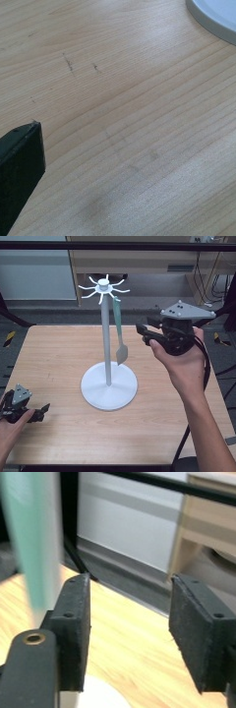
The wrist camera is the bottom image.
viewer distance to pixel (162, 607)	1.62 m
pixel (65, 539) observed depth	1.58 m
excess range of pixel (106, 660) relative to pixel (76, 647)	0.43 m
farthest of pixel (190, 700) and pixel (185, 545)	pixel (185, 545)
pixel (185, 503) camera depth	1.46 m
